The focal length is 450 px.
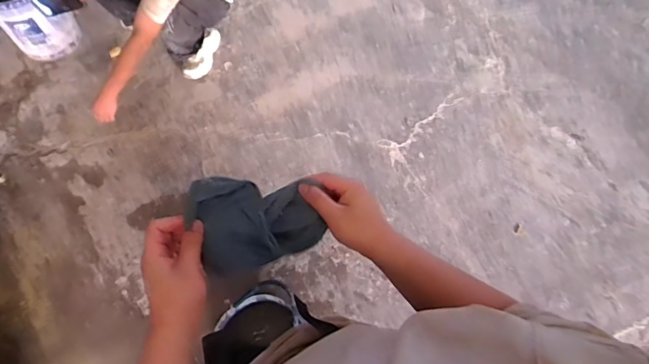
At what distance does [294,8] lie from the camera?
224.5 cm

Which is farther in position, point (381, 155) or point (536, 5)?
point (536, 5)

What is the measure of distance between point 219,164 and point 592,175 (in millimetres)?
1643

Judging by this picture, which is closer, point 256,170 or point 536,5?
point 256,170

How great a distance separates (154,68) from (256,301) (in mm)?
1257

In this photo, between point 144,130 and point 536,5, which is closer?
point 144,130

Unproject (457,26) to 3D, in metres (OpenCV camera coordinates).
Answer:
(0.677, -0.789, 2.260)

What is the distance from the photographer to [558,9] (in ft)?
7.734

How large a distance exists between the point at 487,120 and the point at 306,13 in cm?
102.5

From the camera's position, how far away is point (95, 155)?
187.9 cm

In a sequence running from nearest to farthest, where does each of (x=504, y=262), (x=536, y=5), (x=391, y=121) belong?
1. (x=504, y=262)
2. (x=391, y=121)
3. (x=536, y=5)

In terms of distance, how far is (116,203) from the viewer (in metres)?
1.797

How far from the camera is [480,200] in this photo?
1888 mm

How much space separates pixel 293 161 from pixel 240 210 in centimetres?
139.1

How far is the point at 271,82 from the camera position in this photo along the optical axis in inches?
80.79

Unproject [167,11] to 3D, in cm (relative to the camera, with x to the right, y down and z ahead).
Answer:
(-55.6, -60.4, 157.8)

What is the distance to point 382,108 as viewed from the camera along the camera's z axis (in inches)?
80.04

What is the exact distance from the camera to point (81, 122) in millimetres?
1940

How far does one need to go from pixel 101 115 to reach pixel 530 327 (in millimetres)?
1714

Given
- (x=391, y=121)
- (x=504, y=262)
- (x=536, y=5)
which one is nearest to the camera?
(x=504, y=262)

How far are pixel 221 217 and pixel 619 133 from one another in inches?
84.71

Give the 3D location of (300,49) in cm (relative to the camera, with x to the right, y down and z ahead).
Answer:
(-11.4, -63.3, 212.7)

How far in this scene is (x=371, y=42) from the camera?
2.198 metres
